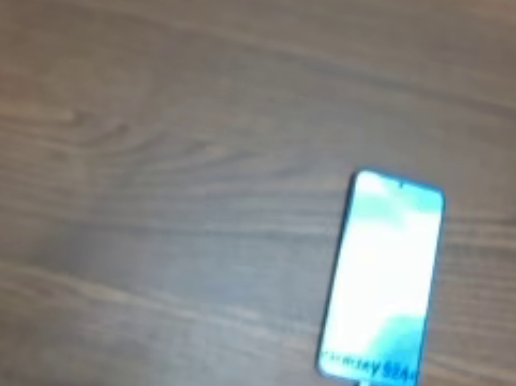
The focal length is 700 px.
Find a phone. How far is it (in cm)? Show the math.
Pixel: (392, 221)
Edge pixels: (365, 381), (400, 178)
Span in the image = sqrt((400 - 365)^2 + (381 - 178)^2) = 206 px
True span ≈ 15.6 cm
Distance = focal length * true span / span in the image = 700 * 15.6 / 206 = 53.0 cm
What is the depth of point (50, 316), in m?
0.494
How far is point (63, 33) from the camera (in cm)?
54.8
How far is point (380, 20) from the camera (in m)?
0.588
